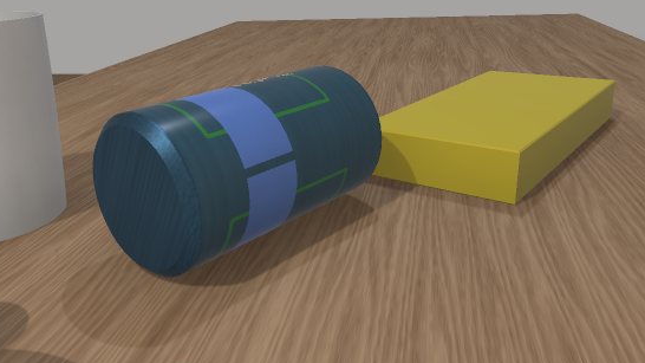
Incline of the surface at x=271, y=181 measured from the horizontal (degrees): 85
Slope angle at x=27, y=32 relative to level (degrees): 90
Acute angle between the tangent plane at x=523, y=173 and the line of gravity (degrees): 0
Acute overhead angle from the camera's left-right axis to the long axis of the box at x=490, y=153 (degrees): 55
